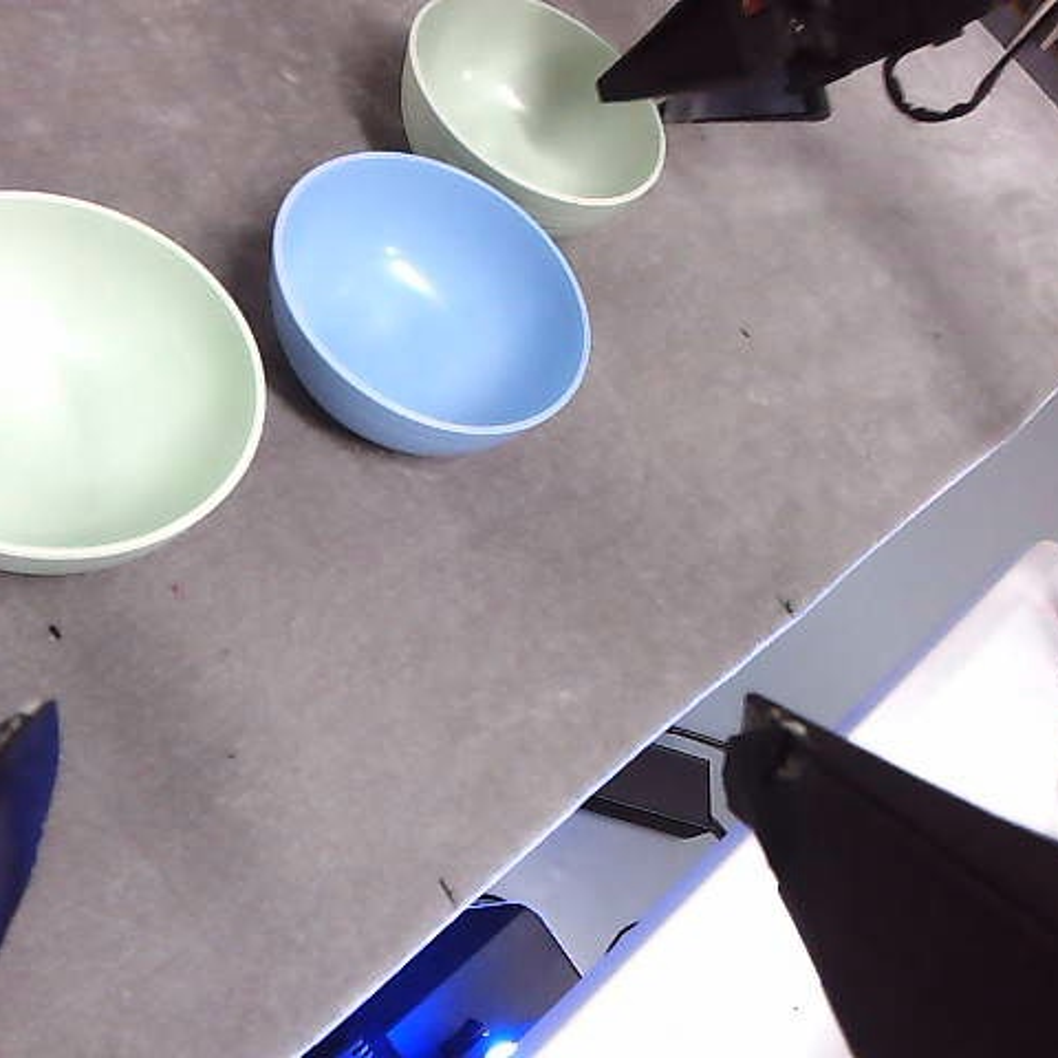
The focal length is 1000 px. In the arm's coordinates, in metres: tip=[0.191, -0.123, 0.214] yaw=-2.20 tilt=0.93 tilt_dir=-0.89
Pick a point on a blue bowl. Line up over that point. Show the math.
Blue bowl: at (424, 303)
Spot straight below the gripper: (173, 954)
Error right in the image ≈ 0.079 m
Error up in the image ≈ 0.275 m
Image right, in the arm's axes = (cos(yaw), sin(yaw)) = (cos(-2.20), sin(-2.20)) = (-0.589, -0.808)
Image up, in the arm's axes = (-sin(yaw), cos(yaw)) = (0.808, -0.589)
Move = error right · image right + error up · image up = 0.079 · (-0.589, -0.808) + 0.275 · (0.808, -0.589) = (0.176, -0.226) m
Goal = tip + move = (0.191, -0.123) + (0.176, -0.226) = (0.367, -0.349) m
Distance to move = √(0.176² + (-0.226)²) = 0.286 m
Lined up before moving (within 0.02 m)? 0.286 ≥ 0.02, so no
